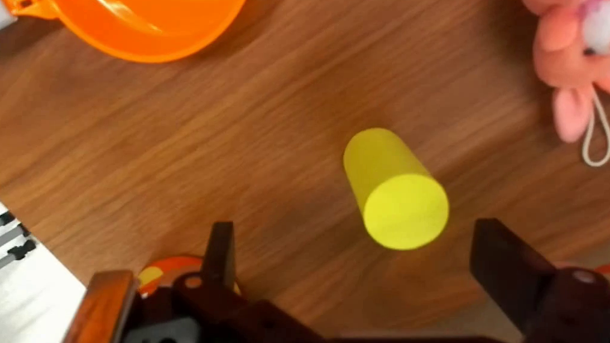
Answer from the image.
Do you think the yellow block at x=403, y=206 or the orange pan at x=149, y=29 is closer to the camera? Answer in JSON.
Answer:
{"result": "yellow block"}
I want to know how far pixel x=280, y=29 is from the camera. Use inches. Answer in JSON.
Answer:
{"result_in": 7.8}
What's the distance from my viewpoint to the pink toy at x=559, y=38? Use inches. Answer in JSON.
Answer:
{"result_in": 6.9}
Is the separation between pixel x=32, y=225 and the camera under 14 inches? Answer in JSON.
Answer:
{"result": true}
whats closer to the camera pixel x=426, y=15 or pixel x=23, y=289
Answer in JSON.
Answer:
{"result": "pixel x=426, y=15"}
